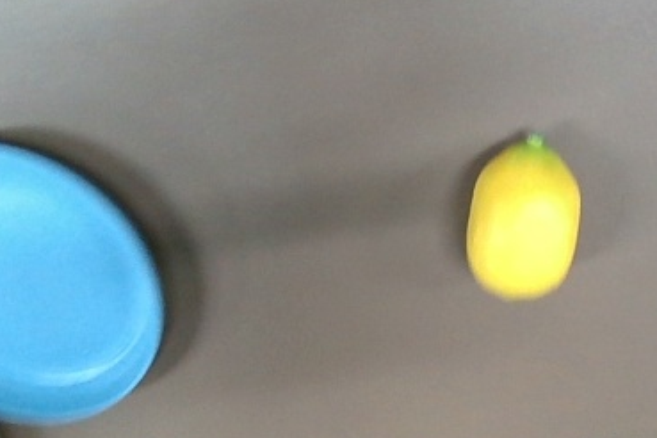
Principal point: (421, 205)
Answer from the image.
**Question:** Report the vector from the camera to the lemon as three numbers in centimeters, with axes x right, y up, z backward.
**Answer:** (5.2, -0.9, -34.5)

